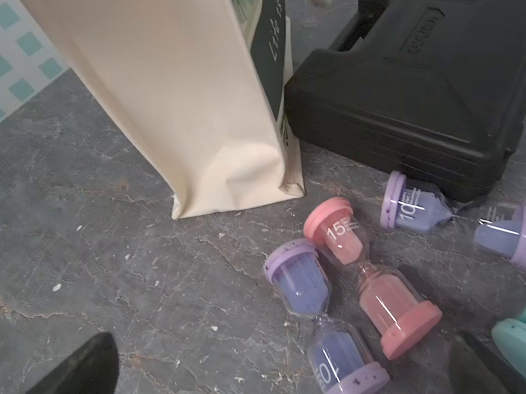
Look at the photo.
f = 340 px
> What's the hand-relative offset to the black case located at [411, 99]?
Right: 100 mm / up: 11 mm / forward: 205 mm
